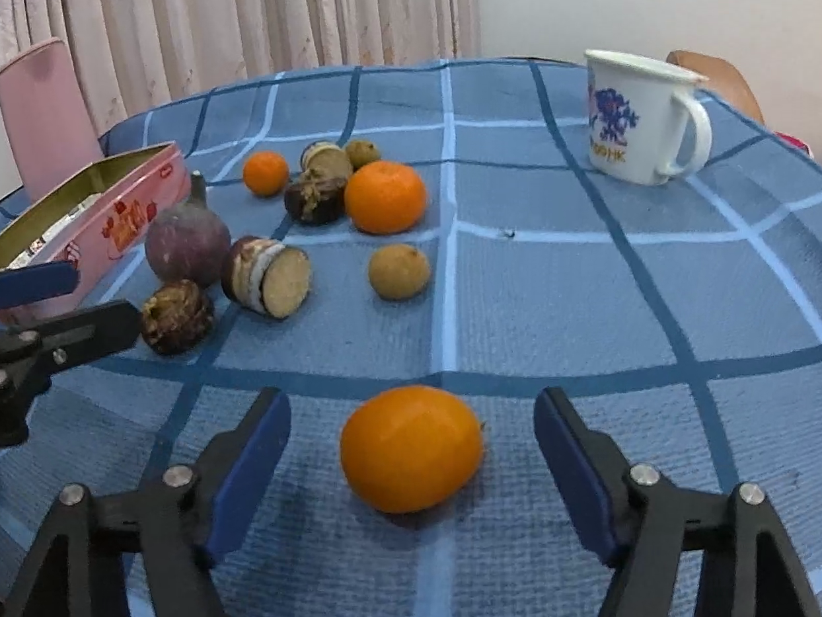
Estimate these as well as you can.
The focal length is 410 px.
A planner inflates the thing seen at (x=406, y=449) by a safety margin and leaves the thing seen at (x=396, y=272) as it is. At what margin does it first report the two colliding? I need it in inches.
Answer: 2.8
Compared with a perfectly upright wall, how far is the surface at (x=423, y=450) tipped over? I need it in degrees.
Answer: 61
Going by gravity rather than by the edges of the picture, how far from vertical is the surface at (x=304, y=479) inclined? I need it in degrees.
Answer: 90
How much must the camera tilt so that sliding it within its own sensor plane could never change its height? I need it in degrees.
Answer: 48
